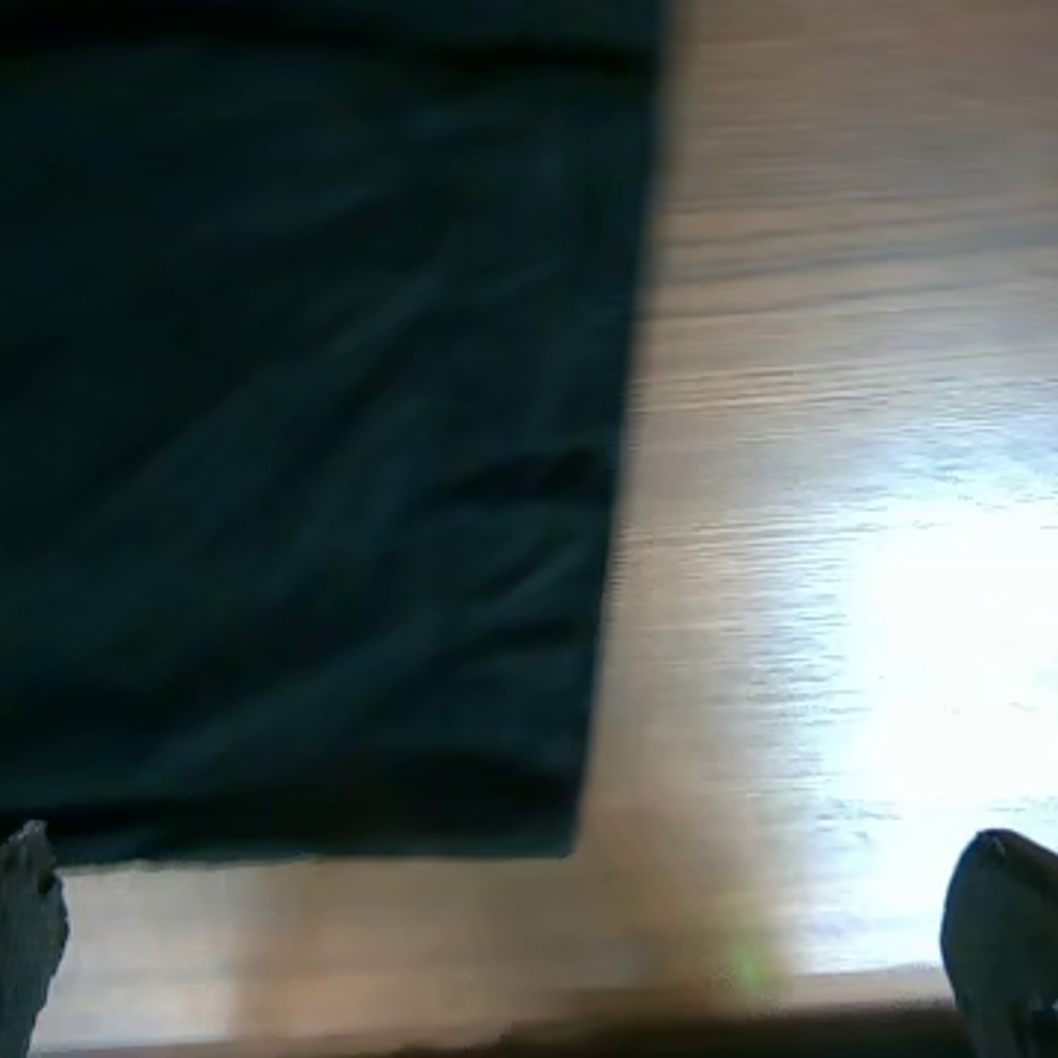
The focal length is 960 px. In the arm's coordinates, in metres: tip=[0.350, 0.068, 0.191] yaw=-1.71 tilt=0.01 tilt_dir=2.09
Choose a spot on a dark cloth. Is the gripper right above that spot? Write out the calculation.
Dark cloth: pixel (104, 304)
Going straight down, the gripper lands at: (515, 351)
Error right in the image ~ -0.120 m
Error up in the image ~ 0.012 m
Image right, in the arm's axes = (cos(yaw), sin(yaw)) = (cos(-1.71), sin(-1.71)) = (-0.139, -0.990)
Image up, in the arm's axes = (-sin(yaw), cos(yaw)) = (0.990, -0.139)
Move = error right * image right + error up * image up = -0.120 * (-0.139, -0.990) + 0.012 * (0.990, -0.139) = (0.029, 0.117) m
New position = tip + move = (0.350, 0.068) + (0.029, 0.117) = (0.379, 0.185) m
Length of the move = sqrt(0.029**2 + 0.117**2) = 0.121 m
Lined up (within 0.02 m)? 0.121 >= 0.02, so no
